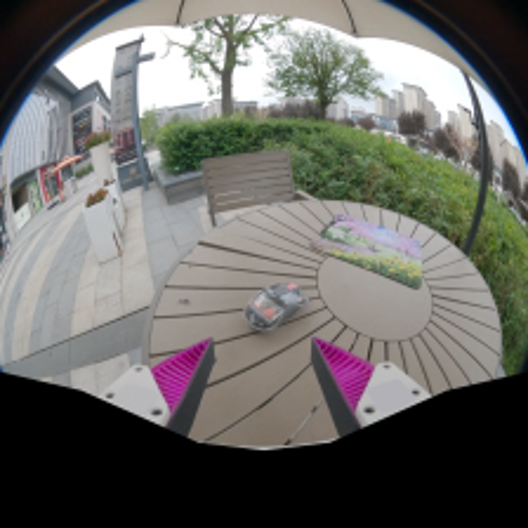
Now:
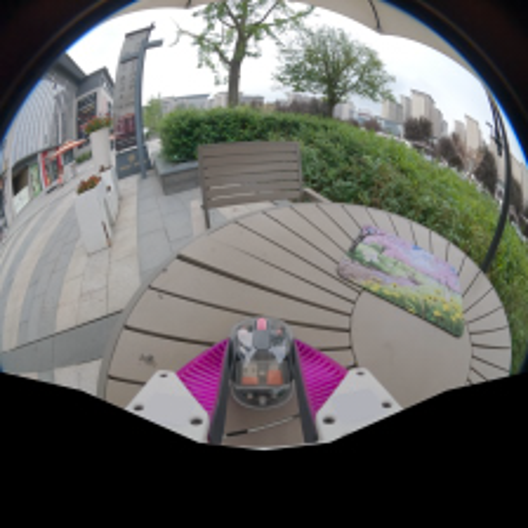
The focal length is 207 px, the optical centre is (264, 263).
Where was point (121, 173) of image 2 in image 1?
[124, 185]
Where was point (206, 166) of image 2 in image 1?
[210, 176]
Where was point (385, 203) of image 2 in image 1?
[376, 199]
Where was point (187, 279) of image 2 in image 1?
[207, 255]
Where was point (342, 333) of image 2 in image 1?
[311, 278]
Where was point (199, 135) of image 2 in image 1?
[198, 146]
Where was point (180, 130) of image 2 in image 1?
[179, 142]
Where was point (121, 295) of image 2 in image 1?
[136, 298]
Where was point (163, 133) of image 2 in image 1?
[163, 145]
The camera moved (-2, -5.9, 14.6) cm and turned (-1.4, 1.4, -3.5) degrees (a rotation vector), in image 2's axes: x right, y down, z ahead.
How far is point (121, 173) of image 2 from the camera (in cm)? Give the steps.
Match in image 1: (124, 185)
Lens distortion: too large to triangulate
Depth by eye ≈ 363.8 cm
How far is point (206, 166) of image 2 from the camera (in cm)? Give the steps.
Match in image 1: (210, 176)
Lens distortion: too large to triangulate
Depth by eye ≈ 81.1 cm
